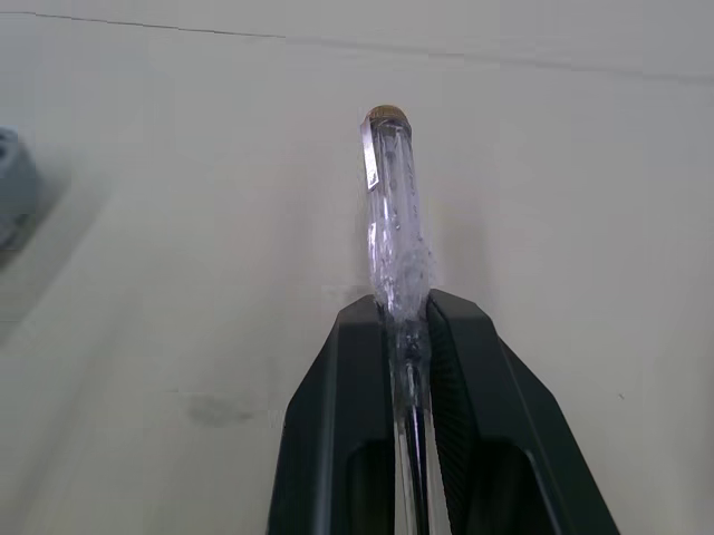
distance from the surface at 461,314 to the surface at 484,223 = 9.0 centimeters
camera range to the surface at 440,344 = 7.6 centimeters
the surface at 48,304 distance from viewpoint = 14.8 centimeters
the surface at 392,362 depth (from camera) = 8.4 centimeters
